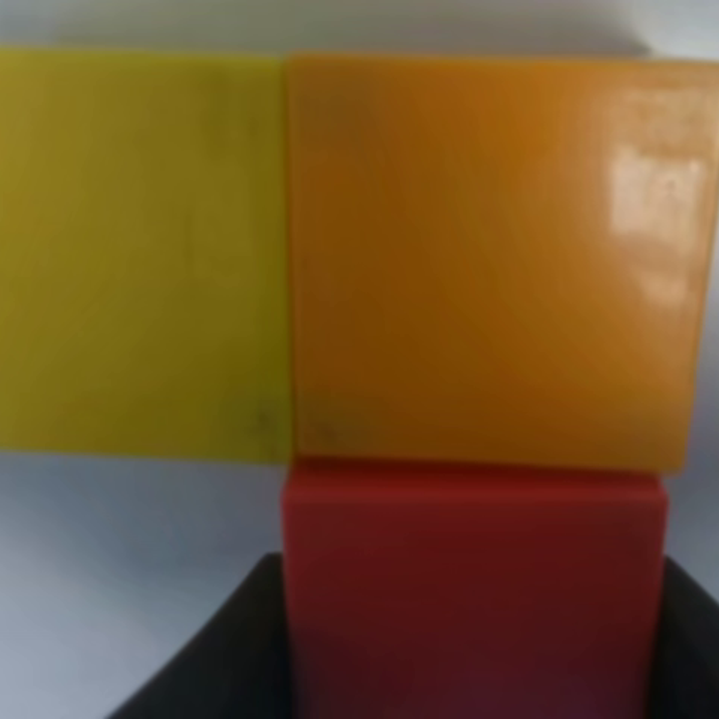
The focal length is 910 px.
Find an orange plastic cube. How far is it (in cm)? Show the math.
Location: (504, 217)
Edges: (291, 257), (707, 266)
Size in the image = √((707 - 291)² + (266 - 257)²) = 416 px
Physical size ≈ 4.2 cm
Depth = focal length × physical size / size in the image = 910 × 4.2 / 416 = 9.2 cm
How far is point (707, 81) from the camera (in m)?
0.09
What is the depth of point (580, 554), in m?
0.10
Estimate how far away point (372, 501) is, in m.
0.10
